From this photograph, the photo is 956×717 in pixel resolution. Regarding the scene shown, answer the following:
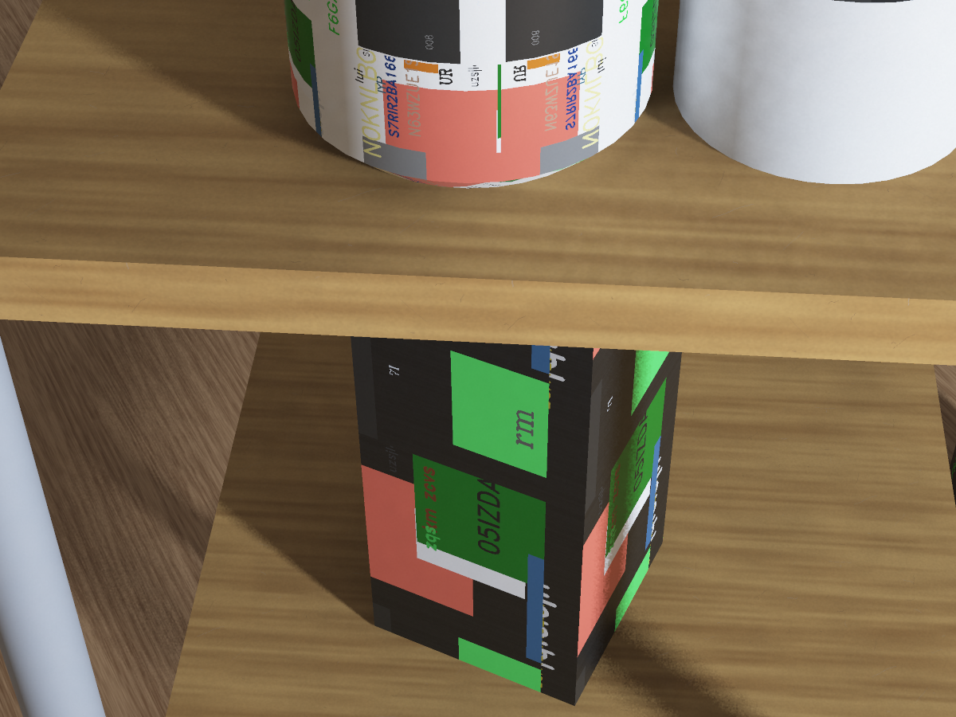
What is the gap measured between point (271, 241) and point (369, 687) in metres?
0.245

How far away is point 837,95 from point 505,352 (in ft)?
0.464

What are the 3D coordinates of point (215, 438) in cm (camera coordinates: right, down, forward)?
(-14.4, 4.4, 95.1)

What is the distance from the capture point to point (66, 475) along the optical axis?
93.2 centimetres

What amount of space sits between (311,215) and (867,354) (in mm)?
106

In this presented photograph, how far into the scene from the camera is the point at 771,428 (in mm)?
607

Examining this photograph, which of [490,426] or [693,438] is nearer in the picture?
[490,426]

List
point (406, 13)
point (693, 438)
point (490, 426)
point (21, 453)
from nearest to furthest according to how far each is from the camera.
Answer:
1. point (406, 13)
2. point (21, 453)
3. point (490, 426)
4. point (693, 438)

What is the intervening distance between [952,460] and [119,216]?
0.687 m

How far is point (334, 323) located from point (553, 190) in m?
0.048

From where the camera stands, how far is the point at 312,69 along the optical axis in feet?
1.051

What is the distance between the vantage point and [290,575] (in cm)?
56.2

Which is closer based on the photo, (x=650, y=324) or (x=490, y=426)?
(x=650, y=324)

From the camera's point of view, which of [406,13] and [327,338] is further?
[327,338]

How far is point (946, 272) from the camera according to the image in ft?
1.015

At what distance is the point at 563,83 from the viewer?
0.309m

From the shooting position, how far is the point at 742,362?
63.0 cm

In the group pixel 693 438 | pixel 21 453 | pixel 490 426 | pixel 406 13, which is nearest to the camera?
pixel 406 13

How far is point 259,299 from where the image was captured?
31.7 cm

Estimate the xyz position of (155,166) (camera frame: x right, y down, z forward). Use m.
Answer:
(-0.062, -0.037, 0.334)

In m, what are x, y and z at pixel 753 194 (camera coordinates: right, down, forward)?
(0.052, -0.031, 0.326)

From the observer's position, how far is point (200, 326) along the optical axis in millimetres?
323

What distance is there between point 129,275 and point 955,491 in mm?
677
